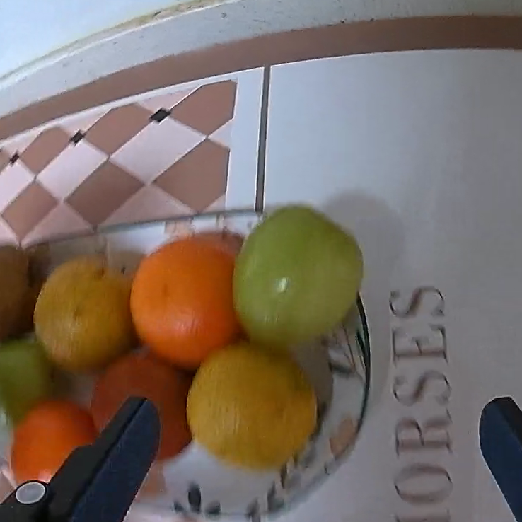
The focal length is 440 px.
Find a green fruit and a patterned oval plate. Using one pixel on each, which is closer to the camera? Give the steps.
Green fruit: at (299, 269), depth ≈ 16.4 cm
Patterned oval plate: at (193, 482), depth ≈ 20.3 cm
Depths: 16.4 < 20.3
Answer: green fruit
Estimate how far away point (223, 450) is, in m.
0.171
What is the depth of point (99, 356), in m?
0.197
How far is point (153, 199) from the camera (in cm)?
27.4
